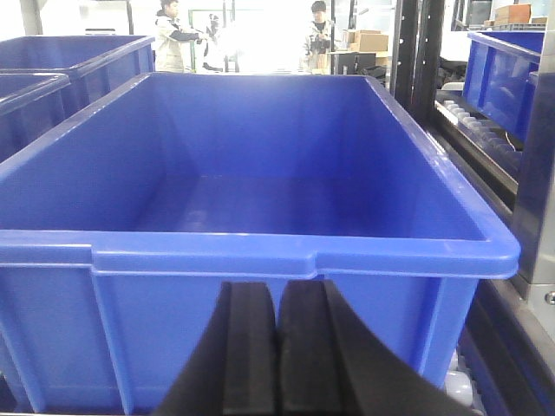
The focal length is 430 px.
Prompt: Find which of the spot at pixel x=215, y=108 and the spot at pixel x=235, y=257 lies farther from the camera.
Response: The spot at pixel x=215, y=108.

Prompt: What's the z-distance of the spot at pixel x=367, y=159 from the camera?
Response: 23.3 inches.

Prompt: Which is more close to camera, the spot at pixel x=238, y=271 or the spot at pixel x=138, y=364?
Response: The spot at pixel x=238, y=271.

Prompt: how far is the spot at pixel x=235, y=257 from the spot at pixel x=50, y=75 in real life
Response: 22.4 inches.

